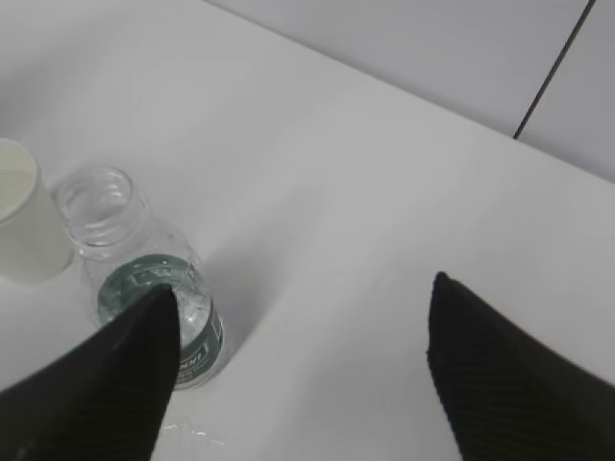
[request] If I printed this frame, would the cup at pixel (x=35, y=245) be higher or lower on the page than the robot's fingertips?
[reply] Higher.
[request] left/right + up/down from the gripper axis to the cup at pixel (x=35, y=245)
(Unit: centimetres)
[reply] 17.5 centimetres left, 7.6 centimetres down.
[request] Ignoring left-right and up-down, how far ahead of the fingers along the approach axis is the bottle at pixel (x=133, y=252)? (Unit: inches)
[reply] 3.2 inches.
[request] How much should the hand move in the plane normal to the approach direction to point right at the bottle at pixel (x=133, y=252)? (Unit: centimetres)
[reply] 7.2 centimetres left, 2.6 centimetres down.
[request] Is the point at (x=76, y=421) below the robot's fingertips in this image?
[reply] Yes.
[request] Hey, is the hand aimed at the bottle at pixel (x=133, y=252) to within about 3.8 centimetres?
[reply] No.
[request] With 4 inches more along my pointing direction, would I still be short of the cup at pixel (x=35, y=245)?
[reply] Yes.
